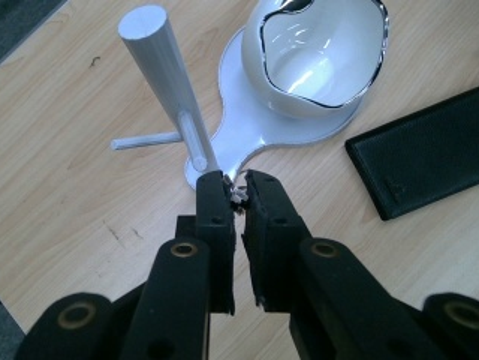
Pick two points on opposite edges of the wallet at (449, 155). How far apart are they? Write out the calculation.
Physical span ≈ 9.0 cm
Opposite edges: (430, 107), (463, 189)
Span in the image = sqrt((463 - 430)^2 + (189 - 107)^2) = 88 px
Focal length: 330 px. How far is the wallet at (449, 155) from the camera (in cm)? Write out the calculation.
Distance = focal length * physical span / span in the image = 330 * 9.0 / 88 = 33.8 cm
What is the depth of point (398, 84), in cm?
36.4
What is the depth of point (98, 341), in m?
0.051
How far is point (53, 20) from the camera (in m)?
0.434
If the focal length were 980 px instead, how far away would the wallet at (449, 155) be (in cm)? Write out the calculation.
Distance = focal length * physical span / span in the image = 980 * 9.0 / 88 = 100.2 cm
